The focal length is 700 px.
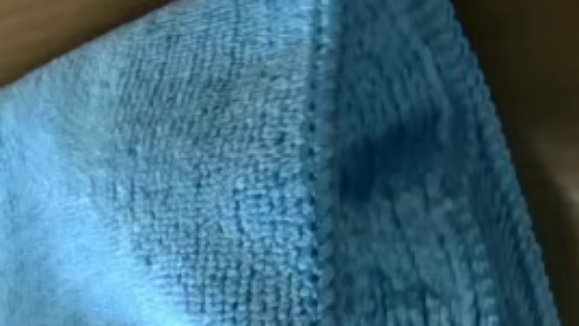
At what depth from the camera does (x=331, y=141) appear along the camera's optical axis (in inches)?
3.90

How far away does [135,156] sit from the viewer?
12.5cm

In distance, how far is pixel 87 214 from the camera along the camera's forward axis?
136mm

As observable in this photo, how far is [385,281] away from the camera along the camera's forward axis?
0.376 feet

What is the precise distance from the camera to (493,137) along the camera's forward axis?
0.118 m

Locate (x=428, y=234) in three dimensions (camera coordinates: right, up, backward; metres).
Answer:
(0.023, -0.012, -0.113)

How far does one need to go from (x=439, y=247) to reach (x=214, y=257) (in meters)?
0.037

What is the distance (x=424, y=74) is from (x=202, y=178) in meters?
0.039

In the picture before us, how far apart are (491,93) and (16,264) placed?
0.116 metres

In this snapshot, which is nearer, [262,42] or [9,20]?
[262,42]

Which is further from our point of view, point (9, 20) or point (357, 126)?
point (9, 20)

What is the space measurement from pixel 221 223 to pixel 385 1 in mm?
43

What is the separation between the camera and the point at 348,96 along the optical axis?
0.108m

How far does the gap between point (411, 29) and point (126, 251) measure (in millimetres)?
61

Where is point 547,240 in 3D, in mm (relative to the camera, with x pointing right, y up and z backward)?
(46, -14, -122)

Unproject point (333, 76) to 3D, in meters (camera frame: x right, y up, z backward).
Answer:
(0.007, 0.012, -0.103)

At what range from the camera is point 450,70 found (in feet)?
0.385

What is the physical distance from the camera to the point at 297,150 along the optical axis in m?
0.100

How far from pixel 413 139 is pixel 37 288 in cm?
9.6

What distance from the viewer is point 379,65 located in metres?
0.112
